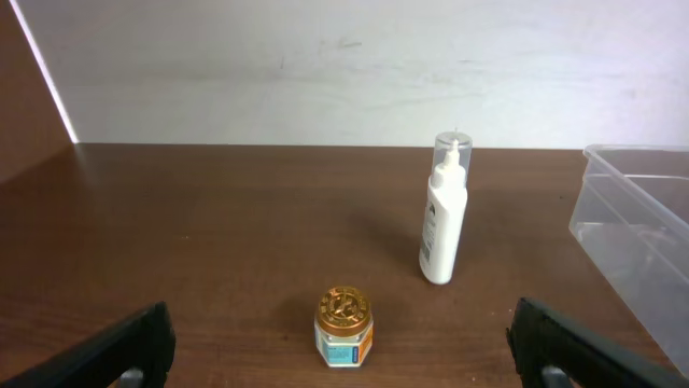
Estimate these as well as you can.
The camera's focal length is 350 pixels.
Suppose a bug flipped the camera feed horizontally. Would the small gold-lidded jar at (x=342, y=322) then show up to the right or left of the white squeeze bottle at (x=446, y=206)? right
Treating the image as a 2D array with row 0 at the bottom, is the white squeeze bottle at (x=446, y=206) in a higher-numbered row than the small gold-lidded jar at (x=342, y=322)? yes
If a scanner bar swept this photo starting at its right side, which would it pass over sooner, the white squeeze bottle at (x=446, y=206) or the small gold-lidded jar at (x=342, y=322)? the white squeeze bottle
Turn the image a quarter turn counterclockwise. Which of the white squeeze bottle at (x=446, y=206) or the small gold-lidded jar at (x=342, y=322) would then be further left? the white squeeze bottle
